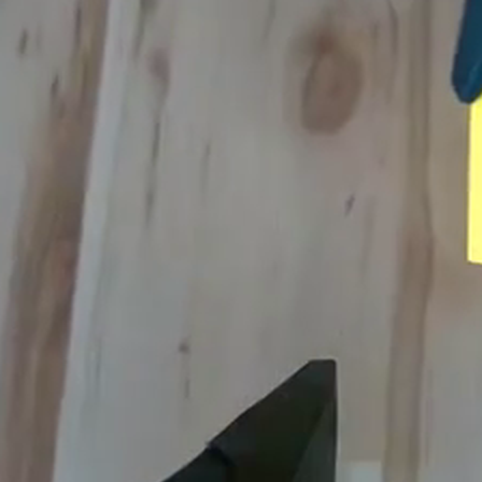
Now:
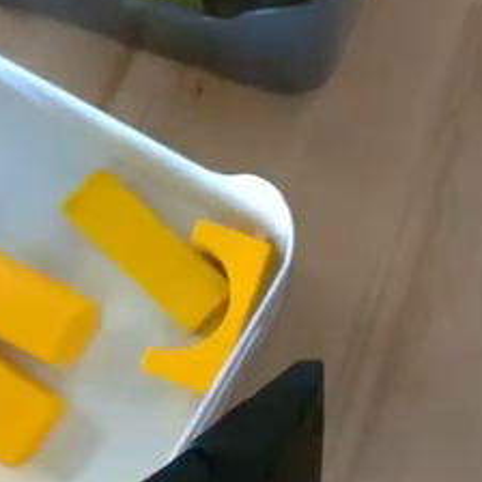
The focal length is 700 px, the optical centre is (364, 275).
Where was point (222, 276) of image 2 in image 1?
out of view
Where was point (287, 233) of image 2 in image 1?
out of view
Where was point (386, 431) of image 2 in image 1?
out of view
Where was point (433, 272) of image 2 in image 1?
out of view
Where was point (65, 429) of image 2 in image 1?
out of view
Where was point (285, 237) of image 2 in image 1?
out of view
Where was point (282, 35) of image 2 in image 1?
out of view
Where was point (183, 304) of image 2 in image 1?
out of view
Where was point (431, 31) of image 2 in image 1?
out of view
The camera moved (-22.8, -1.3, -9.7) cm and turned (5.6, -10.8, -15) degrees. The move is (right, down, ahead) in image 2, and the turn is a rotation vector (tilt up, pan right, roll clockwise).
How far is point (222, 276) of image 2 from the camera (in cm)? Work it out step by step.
Same point in image 1: out of view, so can't triangulate
Depth ≈ 28.0 cm
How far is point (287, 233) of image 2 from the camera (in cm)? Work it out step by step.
Same point in image 1: out of view, so can't triangulate
Depth ≈ 21.8 cm
